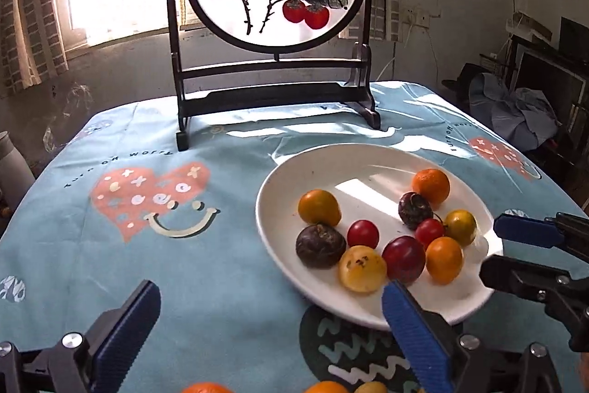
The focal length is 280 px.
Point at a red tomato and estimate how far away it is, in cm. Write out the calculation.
Pixel: (363, 233)
Opposite edges: (347, 232), (379, 235)
Span in pixels = sqrt((379 - 347)**2 + (235 - 232)**2) = 32 px
Actual span ~ 2.8 cm
Distance = focal length * actual span / span in pixels = 280 * 2.8 / 32 = 24.5 cm
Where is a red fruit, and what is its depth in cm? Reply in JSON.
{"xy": [404, 256], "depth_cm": 20.5}
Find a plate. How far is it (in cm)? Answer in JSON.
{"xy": [368, 179], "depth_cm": 33.8}
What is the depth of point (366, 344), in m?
0.186
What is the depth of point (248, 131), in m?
0.442
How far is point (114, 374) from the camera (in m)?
0.066
